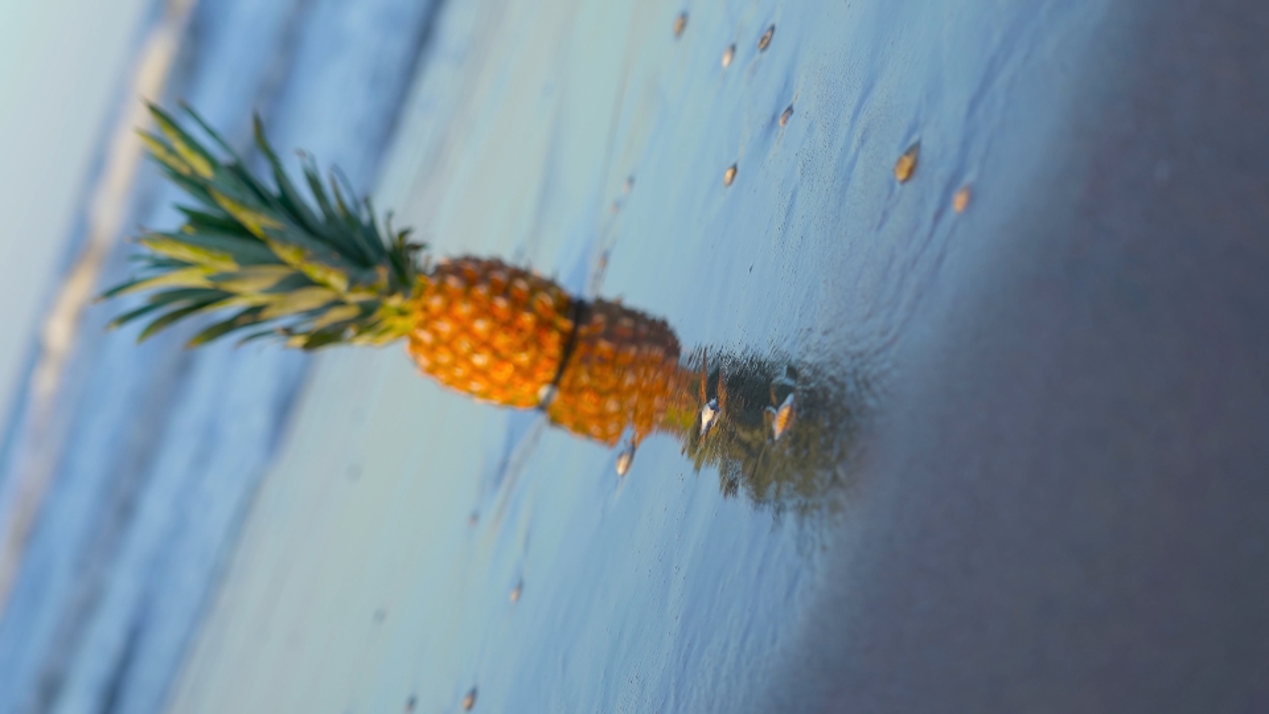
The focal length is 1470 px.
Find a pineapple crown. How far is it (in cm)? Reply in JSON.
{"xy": [270, 250], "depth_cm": 111.4}
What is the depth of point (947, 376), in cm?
59.9
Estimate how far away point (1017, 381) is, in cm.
58.6
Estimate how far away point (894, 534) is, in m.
0.603
